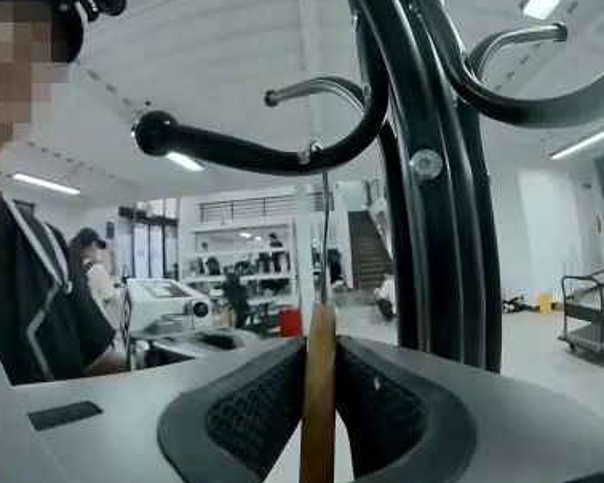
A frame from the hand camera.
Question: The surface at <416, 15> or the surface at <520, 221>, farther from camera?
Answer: surface at <520, 221>

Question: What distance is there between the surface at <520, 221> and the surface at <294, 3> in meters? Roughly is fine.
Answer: 4.3

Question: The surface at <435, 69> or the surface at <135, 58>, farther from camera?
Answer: surface at <135, 58>

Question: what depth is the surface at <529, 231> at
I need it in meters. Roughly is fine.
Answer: 2.9

